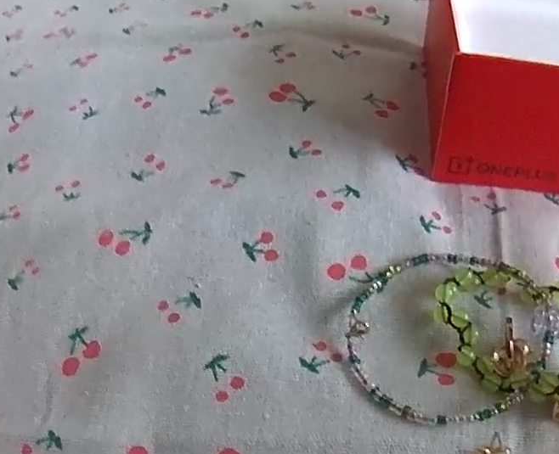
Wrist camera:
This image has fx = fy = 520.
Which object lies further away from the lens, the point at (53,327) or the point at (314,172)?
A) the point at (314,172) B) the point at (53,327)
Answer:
A
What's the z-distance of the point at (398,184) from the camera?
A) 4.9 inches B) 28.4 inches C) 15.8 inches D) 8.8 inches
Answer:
D
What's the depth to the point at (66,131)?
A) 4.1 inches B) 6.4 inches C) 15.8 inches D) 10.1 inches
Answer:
D
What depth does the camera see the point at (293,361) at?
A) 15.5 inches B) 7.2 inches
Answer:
B
